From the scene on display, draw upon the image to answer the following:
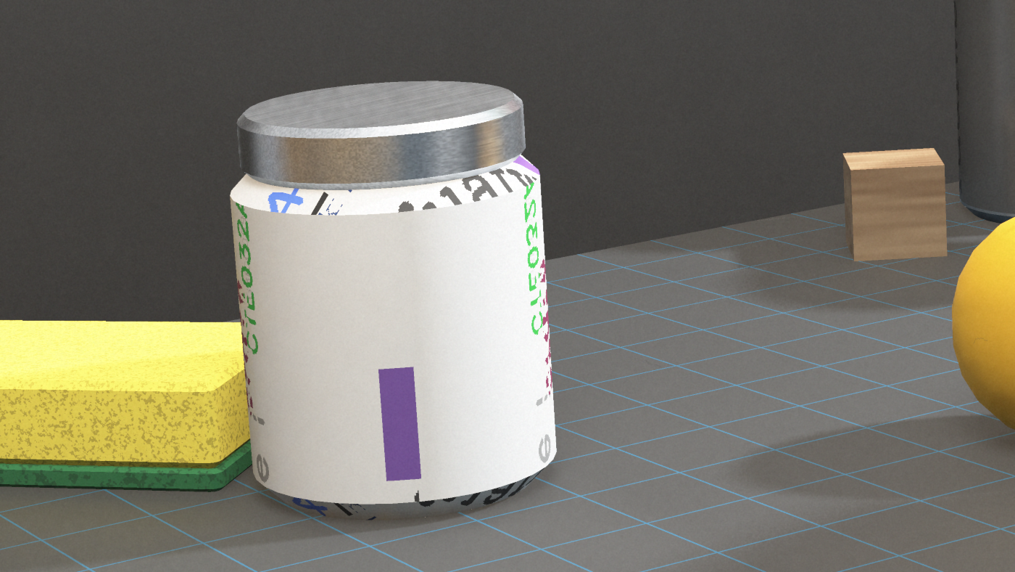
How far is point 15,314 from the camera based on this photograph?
1.258 metres

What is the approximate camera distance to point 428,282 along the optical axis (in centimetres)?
72.5

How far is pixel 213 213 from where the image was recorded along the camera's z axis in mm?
1298

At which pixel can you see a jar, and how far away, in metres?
(393,299), 0.725 metres

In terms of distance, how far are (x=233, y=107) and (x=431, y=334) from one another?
0.582 meters

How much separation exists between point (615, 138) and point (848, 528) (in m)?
0.696

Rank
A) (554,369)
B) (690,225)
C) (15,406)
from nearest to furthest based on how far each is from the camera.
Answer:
1. (15,406)
2. (554,369)
3. (690,225)

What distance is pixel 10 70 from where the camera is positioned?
124.0cm

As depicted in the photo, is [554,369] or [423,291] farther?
[554,369]

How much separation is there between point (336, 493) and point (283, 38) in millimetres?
587

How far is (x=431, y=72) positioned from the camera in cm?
134.2

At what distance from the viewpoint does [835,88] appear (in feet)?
4.788

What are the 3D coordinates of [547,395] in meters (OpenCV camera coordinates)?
(0.010, 0.028, 0.760)

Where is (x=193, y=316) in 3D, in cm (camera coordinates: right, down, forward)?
(-13.5, 1.3, 130.1)

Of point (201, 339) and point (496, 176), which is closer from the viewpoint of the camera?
point (496, 176)

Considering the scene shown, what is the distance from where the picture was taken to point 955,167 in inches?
59.28

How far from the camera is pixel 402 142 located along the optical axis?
0.720 metres

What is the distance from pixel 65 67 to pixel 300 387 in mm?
544
